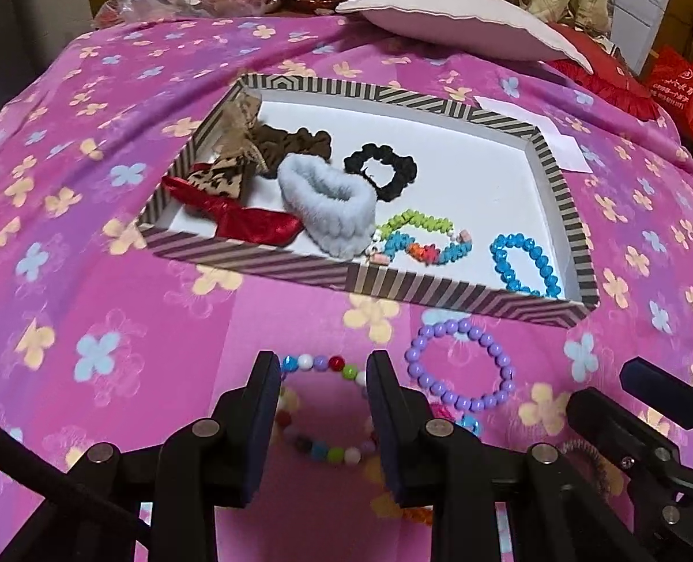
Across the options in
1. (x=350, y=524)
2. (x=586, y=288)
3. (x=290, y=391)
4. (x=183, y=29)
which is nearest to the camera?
(x=350, y=524)

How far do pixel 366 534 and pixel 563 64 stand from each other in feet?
2.757

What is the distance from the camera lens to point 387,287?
0.222 m

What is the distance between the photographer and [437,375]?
213 millimetres

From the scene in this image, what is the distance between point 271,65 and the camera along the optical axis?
41.4 centimetres

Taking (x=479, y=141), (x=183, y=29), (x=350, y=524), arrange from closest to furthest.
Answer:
1. (x=350, y=524)
2. (x=479, y=141)
3. (x=183, y=29)

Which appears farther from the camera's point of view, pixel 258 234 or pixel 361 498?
pixel 258 234

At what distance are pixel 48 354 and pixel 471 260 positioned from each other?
32.6 cm

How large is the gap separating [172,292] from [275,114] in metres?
0.222

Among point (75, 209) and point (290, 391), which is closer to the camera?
point (290, 391)

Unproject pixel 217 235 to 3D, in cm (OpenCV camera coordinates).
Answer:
(-8.2, -2.9, 21.3)

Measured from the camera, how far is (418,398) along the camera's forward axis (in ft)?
0.315

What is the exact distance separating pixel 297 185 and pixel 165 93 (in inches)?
9.89

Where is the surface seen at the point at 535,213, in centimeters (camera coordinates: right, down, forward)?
(18.0, -6.2, 29.9)

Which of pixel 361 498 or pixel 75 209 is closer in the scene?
pixel 361 498

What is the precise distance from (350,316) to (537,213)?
0.211m

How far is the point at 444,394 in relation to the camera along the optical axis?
20.1cm

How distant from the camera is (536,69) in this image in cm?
50.4

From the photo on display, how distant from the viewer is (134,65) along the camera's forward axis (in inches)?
16.63

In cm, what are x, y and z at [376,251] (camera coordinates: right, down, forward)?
(2.0, -2.0, 24.1)

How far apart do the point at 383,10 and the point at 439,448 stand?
51.5 cm

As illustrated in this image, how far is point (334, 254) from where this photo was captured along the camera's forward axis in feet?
0.792

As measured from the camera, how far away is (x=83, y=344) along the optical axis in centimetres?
19.4
